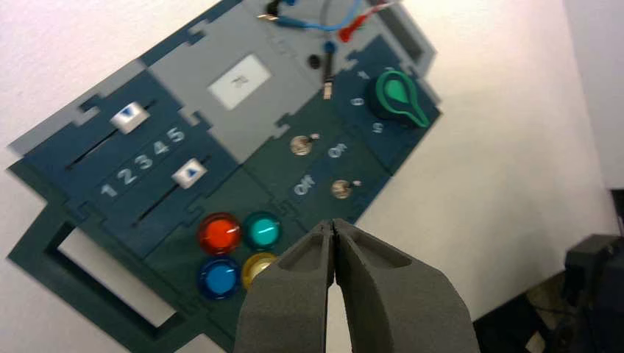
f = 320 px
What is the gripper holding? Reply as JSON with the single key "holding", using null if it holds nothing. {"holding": null}
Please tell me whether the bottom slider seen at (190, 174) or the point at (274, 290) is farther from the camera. the bottom slider seen at (190, 174)
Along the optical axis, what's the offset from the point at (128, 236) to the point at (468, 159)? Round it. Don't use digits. twenty-five centimetres
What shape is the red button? The red button is round.
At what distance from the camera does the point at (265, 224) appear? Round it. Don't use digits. twenty-five centimetres
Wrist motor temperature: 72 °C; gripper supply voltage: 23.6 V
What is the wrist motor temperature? The wrist motor temperature is 72 °C.
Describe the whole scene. A grey, blue and dark green board lies on a pale surface, fitted with two sliders, two toggle switches, four coloured buttons and a green part near one end. Some wires and plugs are at the top of the board, and the dark gripper fingers reach in from the bottom. A black object is partly visible at the lower right.
